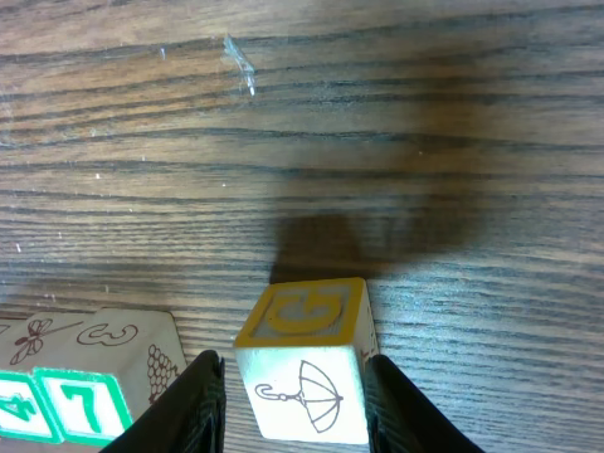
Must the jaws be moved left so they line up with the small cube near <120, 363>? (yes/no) Yes
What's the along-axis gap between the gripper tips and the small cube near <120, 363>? About 1.8cm
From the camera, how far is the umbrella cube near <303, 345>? About 9.1cm
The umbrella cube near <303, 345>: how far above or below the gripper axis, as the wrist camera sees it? 0.9cm up
